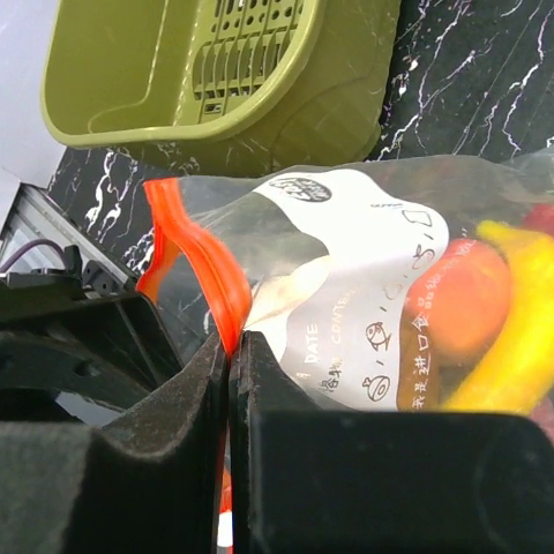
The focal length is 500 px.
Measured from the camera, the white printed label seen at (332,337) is 16.8 cm away.
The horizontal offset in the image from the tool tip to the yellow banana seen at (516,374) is 13.3 cm to the right.
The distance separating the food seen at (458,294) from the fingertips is 13.1 cm.
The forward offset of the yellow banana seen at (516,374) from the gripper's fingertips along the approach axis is 3.5 cm.
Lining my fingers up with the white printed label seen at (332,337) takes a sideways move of 3.3 cm to the right.
